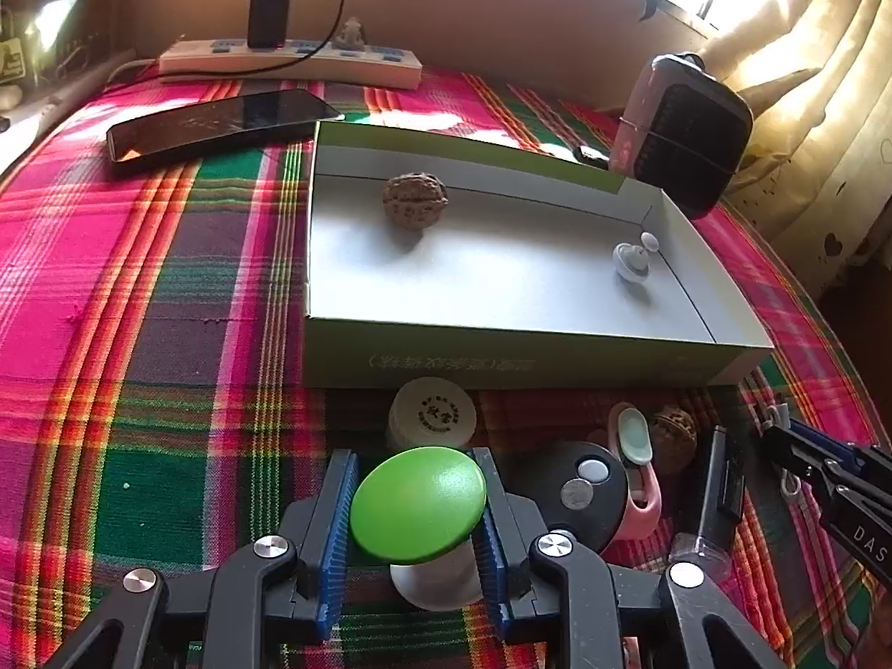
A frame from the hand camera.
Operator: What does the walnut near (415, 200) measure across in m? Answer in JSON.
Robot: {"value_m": 0.03}
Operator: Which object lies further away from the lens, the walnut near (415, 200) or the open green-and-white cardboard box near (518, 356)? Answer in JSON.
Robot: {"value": "walnut"}
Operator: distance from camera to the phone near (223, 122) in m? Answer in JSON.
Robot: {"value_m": 0.24}
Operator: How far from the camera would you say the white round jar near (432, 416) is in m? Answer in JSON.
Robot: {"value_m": 0.13}
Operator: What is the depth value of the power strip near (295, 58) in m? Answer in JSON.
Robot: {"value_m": 0.33}
